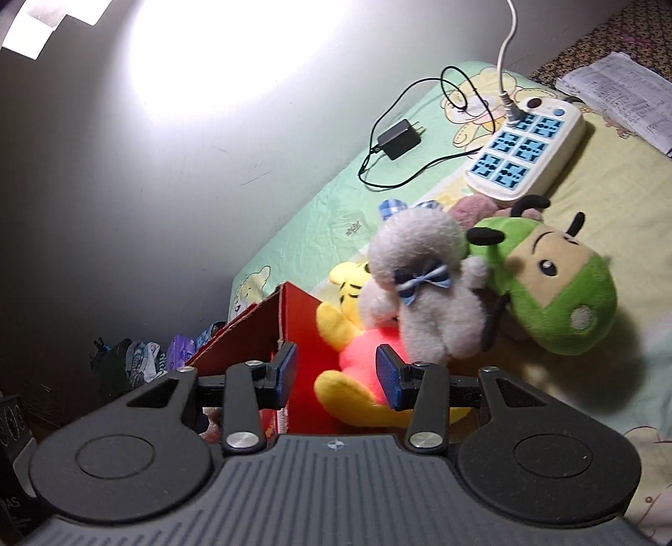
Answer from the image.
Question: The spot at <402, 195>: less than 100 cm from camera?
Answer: yes

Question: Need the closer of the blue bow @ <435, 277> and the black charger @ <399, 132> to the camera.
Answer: the blue bow

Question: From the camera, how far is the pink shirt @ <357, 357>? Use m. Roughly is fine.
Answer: 0.25 m

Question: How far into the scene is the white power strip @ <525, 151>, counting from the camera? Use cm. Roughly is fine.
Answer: 28 cm

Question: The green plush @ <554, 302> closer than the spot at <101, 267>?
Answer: yes

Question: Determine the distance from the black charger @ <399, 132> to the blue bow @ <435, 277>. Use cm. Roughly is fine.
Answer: 36 cm

